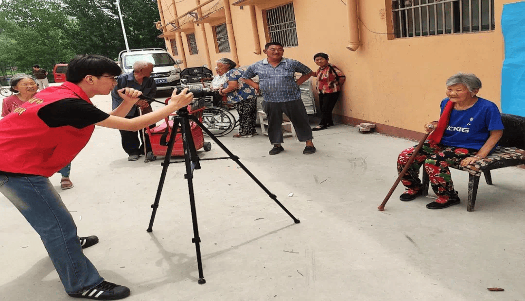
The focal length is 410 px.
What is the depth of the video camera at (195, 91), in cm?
337.7
